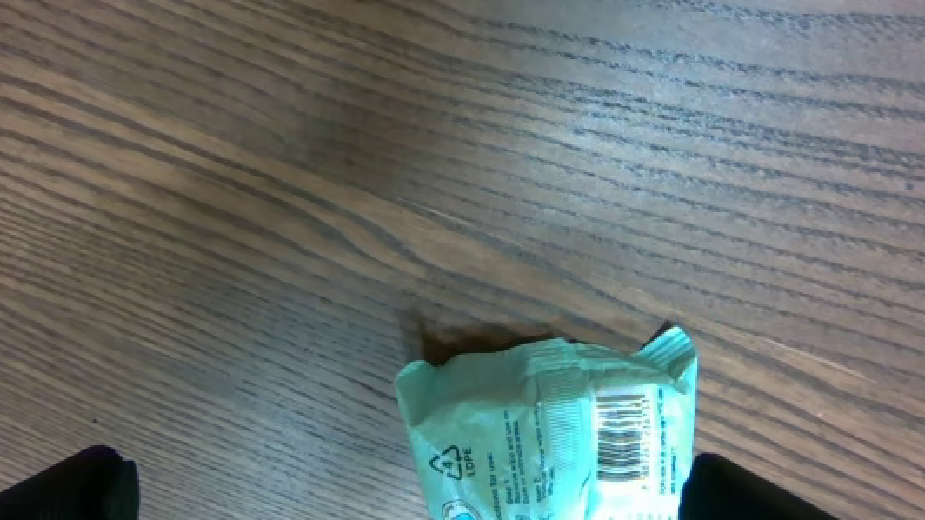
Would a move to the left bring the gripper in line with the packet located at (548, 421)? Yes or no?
No
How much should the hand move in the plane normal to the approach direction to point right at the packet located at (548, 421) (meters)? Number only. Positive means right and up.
0.041, -0.029
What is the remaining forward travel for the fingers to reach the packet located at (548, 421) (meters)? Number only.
0.050
